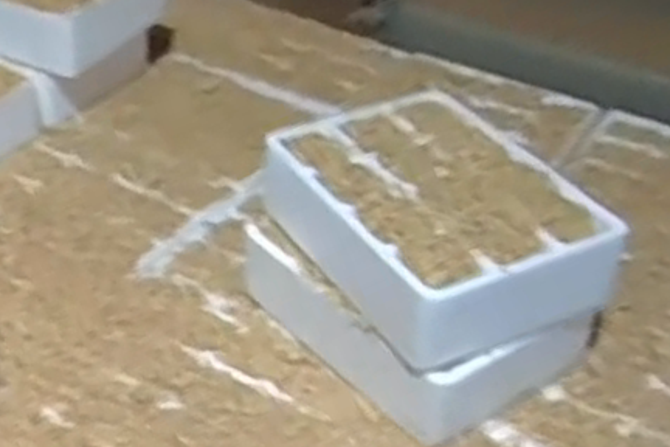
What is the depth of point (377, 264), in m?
0.798
